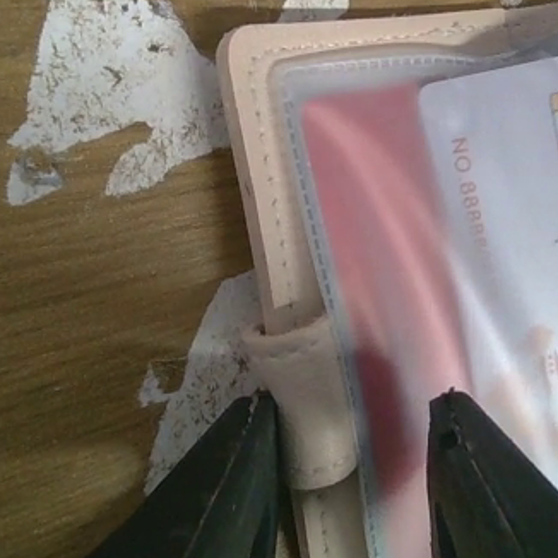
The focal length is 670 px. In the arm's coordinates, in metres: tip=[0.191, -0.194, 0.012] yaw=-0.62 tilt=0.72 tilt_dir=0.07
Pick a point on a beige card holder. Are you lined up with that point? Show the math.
Beige card holder: at (293, 353)
Going straight down, the gripper lands at: (352, 437)
Offset right in the picture: about -0.010 m
Offset up in the picture: about 0.014 m
Picture right, in the arm's axes = (cos(yaw), sin(yaw)) = (cos(-0.62), sin(-0.62)) = (0.814, -0.581)
Picture up, in the arm's axes = (-sin(yaw), cos(yaw)) = (0.581, 0.814)
Move = offset right * picture right + offset up * picture up = -0.010 * (0.814, -0.581) + 0.014 * (0.581, 0.814) = (0.000, 0.017) m
Goal = tip + move = (0.191, -0.194) + (0.000, 0.017) = (0.191, -0.177) m
Distance to move = sqrt(0.000^2 + 0.017^2) = 0.017 m
Lined up (within 0.02 m)? 0.017 < 0.02, so yes
